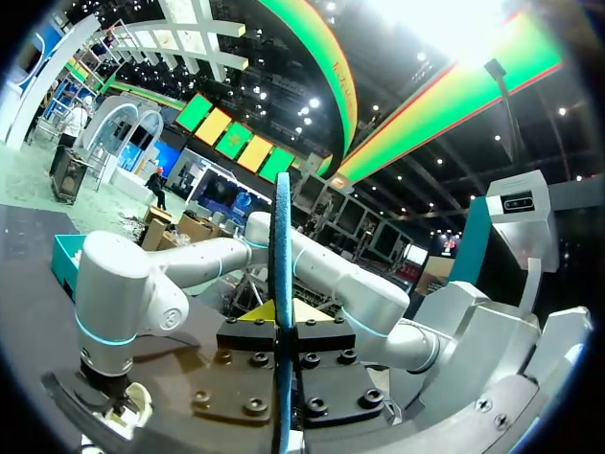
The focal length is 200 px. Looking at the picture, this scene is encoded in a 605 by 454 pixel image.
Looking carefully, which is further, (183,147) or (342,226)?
(183,147)

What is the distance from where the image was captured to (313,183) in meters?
2.40

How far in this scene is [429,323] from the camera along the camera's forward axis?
425 mm

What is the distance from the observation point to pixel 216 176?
651.3 cm

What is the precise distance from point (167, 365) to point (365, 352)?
566mm

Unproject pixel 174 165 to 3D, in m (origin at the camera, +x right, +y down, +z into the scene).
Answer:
(-4.628, -2.264, 6.108)

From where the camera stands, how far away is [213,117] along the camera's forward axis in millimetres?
6157

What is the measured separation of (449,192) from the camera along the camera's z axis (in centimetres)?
544.4

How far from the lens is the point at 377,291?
0.34 metres

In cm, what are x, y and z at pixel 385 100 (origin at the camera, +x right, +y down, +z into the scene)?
(215.0, -320.7, 410.4)

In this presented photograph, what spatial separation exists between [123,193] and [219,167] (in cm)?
355.6

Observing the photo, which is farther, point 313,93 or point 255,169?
point 255,169

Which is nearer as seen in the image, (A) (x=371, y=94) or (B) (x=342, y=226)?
(B) (x=342, y=226)

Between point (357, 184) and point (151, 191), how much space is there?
6794 mm

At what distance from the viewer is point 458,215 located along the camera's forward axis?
5759 mm

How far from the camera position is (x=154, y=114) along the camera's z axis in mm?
4014

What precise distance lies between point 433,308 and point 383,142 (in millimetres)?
5130
